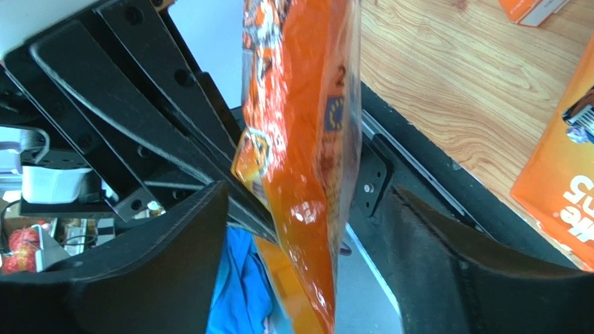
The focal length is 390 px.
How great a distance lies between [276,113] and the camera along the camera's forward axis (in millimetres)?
126

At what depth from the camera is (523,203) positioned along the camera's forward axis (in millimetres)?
241

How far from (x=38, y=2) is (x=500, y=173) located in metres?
0.294

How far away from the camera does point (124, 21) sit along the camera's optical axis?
0.160 metres

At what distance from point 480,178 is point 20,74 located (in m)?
0.295

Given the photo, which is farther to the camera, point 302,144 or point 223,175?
point 223,175

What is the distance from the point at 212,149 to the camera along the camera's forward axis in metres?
0.164

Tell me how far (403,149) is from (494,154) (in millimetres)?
128

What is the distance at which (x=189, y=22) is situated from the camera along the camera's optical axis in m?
0.642

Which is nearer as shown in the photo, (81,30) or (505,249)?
(505,249)

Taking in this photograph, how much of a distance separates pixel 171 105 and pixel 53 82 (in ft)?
0.157

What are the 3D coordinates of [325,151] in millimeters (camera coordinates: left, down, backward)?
(-9, -5, -128)

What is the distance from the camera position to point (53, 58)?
0.149m

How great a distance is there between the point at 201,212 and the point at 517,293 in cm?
8.6

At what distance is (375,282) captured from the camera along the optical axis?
0.430m

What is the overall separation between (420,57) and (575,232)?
0.206 metres

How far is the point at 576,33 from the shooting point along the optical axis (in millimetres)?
229

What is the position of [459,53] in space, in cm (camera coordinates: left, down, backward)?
(-13.5, -9.4, -31.6)

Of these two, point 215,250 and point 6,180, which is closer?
point 215,250

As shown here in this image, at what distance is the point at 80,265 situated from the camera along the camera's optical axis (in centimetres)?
7.6

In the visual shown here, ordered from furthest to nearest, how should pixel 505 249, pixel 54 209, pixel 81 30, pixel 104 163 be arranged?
pixel 54 209 → pixel 104 163 → pixel 81 30 → pixel 505 249

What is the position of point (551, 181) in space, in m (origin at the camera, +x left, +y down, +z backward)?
(-0.150, 0.008, -0.226)

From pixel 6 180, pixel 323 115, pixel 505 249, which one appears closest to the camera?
pixel 505 249
